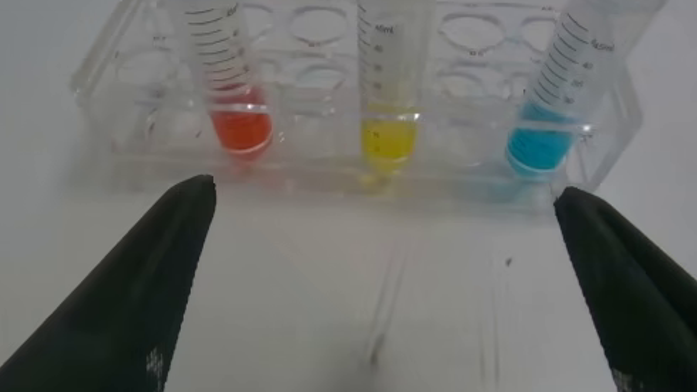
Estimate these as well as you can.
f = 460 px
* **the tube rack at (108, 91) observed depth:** 259mm
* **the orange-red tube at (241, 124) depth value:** 219mm
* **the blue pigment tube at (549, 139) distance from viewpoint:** 207mm
